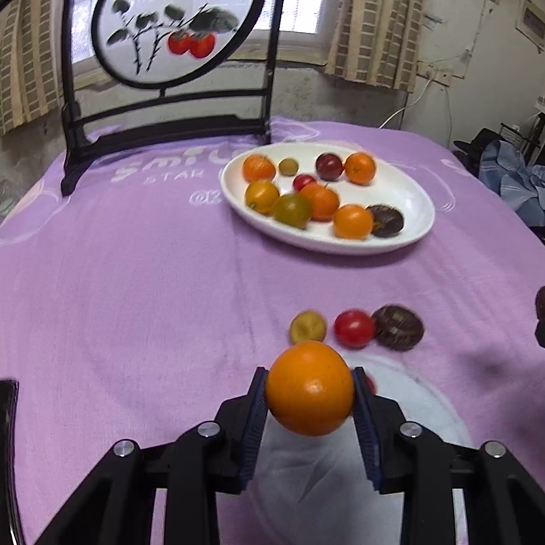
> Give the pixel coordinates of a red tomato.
x=354, y=329
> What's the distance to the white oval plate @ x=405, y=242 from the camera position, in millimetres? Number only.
251
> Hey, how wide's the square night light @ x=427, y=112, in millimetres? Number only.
No square night light visible
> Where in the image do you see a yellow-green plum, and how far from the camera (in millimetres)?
x=307, y=326, 191 millimeters
